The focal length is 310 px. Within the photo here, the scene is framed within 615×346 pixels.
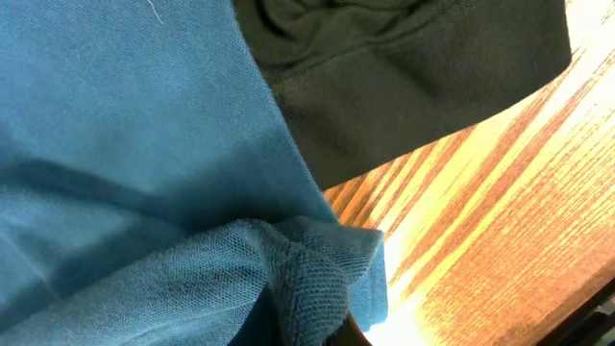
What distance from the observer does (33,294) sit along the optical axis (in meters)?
0.215

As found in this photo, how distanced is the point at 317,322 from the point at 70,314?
167mm

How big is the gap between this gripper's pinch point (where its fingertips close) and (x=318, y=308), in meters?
0.028

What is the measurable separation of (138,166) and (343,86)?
0.400 ft

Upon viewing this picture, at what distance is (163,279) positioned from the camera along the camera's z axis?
0.151 meters

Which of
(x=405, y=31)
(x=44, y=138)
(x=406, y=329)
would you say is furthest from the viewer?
(x=406, y=329)

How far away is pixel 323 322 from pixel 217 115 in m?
0.114

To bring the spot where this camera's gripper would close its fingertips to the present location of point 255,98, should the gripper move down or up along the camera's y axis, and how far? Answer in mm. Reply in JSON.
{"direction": "up", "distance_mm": 68}

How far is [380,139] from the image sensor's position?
154 mm

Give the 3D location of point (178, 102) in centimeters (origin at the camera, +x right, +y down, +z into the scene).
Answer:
(-6.1, -3.4, 15.1)

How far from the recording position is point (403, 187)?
168mm

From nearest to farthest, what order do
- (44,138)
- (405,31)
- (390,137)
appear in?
(405,31)
(390,137)
(44,138)

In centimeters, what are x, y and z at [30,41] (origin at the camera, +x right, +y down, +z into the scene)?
(-13.4, -6.4, 15.1)

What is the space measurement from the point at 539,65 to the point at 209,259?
0.171 metres

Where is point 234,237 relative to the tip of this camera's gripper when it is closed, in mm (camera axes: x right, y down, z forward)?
(-32, -5, 48)

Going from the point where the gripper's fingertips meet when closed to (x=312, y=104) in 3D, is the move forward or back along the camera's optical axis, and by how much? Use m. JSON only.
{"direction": "forward", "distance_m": 0.048}

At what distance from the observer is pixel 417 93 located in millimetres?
141

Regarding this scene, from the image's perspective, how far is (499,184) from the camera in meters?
0.162

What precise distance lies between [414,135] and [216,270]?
0.378 ft

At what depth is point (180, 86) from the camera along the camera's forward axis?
14.5 cm

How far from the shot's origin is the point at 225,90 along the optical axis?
0.462 ft

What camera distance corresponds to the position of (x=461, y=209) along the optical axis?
0.169m

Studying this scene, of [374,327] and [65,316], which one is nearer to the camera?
[65,316]

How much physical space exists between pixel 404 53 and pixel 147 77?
11.8 centimetres

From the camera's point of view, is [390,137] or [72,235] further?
[72,235]

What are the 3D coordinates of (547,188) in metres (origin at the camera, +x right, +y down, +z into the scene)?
(0.127, 0.009, 0.161)

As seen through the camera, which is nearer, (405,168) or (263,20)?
(263,20)
